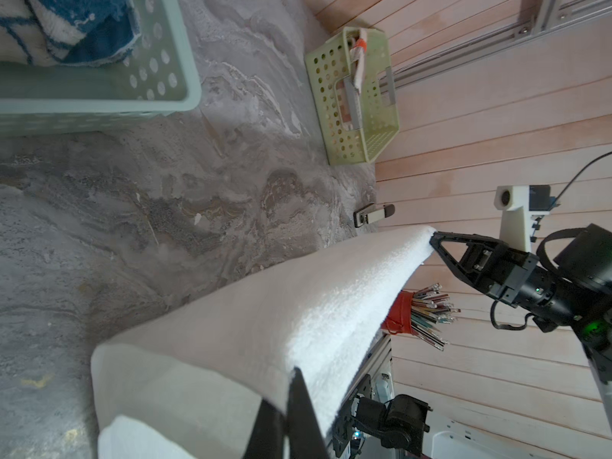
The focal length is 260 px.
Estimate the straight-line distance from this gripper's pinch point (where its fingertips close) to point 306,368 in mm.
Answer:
13

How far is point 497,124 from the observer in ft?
2.283

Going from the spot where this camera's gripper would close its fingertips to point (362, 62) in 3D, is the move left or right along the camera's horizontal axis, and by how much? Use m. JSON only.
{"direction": "right", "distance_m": 0.096}

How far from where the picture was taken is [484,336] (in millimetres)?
735

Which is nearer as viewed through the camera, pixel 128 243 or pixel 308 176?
pixel 128 243

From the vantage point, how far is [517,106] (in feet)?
2.213

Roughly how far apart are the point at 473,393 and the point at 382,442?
0.392 metres

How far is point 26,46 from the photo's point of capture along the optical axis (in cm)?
14.8

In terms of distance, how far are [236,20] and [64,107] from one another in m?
0.292

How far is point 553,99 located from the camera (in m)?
0.644

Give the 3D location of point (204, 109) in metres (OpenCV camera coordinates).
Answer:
(-0.116, -0.126, 0.284)

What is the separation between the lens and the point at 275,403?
2.90 inches

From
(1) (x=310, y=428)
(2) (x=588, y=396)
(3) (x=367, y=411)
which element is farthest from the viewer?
(2) (x=588, y=396)

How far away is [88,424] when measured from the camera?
18.0 centimetres

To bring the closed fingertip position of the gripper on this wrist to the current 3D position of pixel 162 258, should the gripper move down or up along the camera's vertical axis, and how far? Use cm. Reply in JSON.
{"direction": "up", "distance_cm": 2.7}

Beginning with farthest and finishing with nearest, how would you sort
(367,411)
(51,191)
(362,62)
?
(367,411)
(362,62)
(51,191)

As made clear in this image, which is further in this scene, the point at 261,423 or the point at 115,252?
the point at 115,252

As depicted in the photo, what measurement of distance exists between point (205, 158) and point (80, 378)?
0.215 m

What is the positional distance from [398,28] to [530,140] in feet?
1.317

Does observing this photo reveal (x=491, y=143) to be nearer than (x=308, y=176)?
No

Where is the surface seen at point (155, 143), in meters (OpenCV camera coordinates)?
(-0.144, -0.076, 0.235)

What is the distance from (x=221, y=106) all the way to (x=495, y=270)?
397 millimetres

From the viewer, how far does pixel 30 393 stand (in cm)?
15.5

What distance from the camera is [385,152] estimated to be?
839 mm

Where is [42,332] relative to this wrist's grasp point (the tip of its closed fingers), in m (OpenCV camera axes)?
(-0.174, 0.013, 0.069)

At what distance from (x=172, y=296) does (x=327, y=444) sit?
0.432m

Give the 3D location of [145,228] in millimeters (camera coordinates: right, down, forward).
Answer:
(-147, -1, 224)
